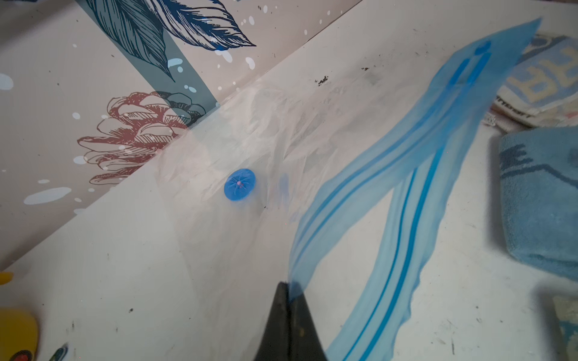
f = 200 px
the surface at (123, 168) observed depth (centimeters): 44.4
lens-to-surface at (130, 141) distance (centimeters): 42.5
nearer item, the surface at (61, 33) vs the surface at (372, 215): surface at (372, 215)
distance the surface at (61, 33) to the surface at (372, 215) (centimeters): 50.5
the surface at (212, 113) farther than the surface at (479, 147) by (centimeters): 20.4
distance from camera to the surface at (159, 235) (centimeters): 32.5
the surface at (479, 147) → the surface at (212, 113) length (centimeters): 46.3
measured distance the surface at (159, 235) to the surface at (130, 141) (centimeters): 22.3
